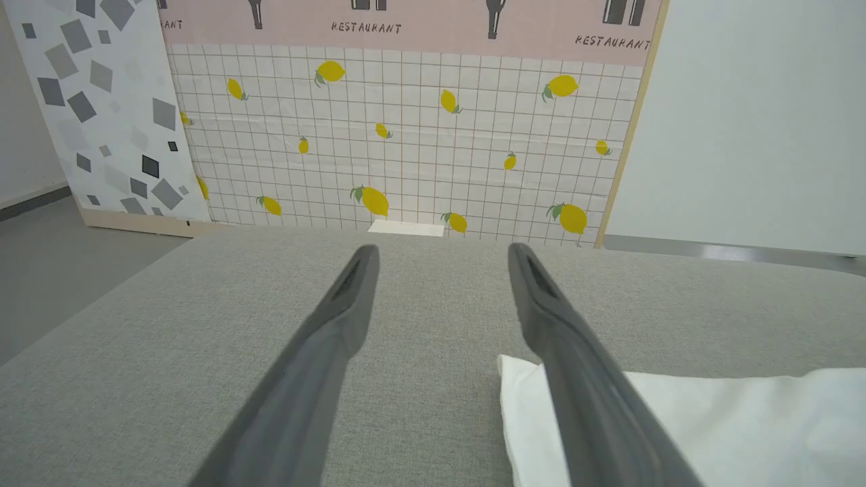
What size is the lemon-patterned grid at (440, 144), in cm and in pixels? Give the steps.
Real span ≈ 124.6 cm
Edge pixels: (187, 129), (618, 156)
Apparent span = √((618 - 187)² + (156 - 129)²) = 432 px
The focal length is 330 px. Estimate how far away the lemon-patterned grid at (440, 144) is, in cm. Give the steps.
Distance from the camera = focal length · real span / apparent span = 330 · 124.6 / 432 = 95.2 cm
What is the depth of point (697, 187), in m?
1.060
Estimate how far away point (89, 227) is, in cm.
125.1
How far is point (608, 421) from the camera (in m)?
0.066
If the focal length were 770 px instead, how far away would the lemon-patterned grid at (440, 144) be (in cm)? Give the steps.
Distance from the camera = focal length · real span / apparent span = 770 · 124.6 / 432 = 222.1 cm
